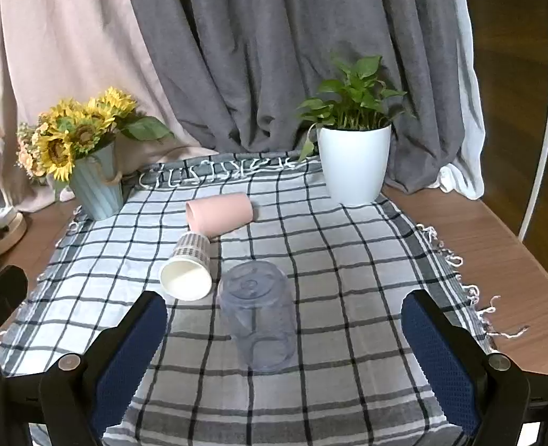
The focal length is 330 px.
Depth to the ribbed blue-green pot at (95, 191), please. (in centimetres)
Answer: 63.3 cm
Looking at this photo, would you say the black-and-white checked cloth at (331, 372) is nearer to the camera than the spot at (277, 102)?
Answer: yes
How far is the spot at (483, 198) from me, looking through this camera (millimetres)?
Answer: 577 mm
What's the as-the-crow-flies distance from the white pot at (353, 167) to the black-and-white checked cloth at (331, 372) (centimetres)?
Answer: 36.1 cm
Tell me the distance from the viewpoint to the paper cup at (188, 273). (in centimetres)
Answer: 43.3 cm
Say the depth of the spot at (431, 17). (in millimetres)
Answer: 450 mm
